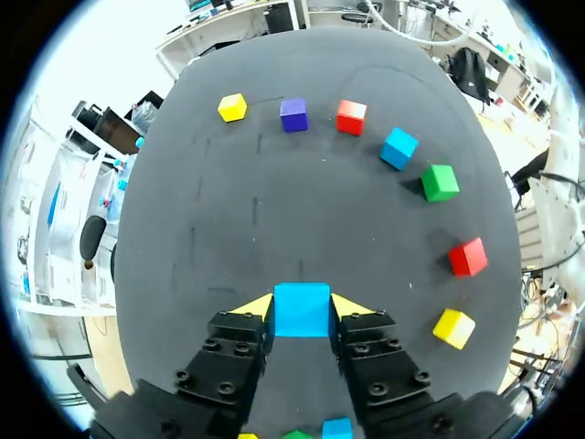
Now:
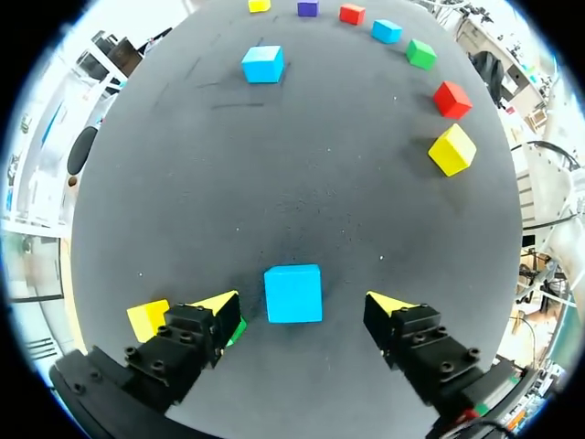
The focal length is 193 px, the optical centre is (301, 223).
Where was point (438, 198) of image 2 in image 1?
[433, 362]
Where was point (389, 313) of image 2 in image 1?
on the gripper
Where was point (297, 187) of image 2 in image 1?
[332, 388]
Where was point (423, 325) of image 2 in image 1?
on the gripper
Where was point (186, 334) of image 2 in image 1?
on the gripper
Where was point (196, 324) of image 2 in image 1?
on the gripper
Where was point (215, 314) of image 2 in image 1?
on the gripper
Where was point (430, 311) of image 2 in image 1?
on the gripper
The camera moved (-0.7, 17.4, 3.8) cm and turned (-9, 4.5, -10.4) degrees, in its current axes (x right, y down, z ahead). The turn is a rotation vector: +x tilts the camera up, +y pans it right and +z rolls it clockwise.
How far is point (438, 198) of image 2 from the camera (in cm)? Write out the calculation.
Match in image 1: (433, 362)
Lens distortion: too large to triangulate
Depth ≈ 13.0 cm
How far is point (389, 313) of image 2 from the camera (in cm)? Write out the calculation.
Match in image 1: it moves with the camera, so can't triangulate
Depth ≈ 7.4 cm
